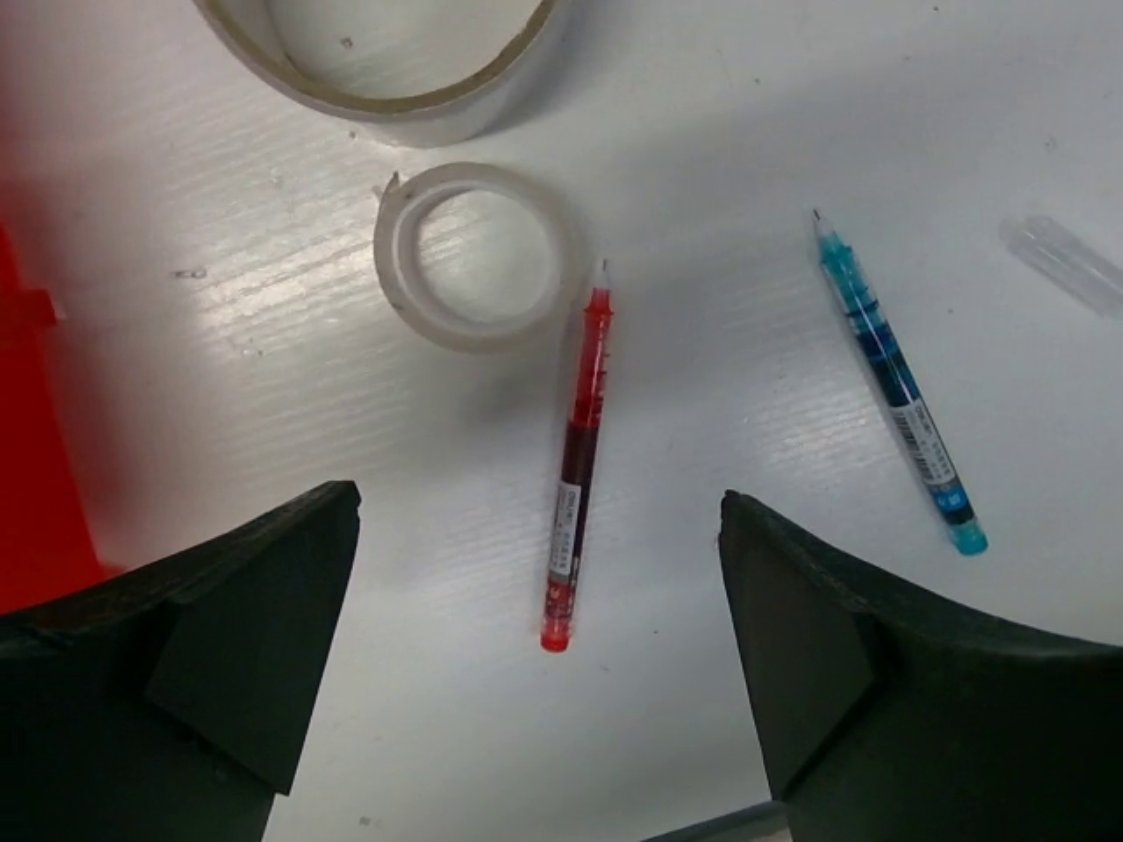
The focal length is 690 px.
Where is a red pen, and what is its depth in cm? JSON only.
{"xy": [574, 486], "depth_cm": 20.8}
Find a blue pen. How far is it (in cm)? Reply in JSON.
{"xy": [874, 337], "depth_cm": 20.1}
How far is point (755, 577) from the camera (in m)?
0.12
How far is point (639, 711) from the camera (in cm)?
23.8
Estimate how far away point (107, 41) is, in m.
0.18
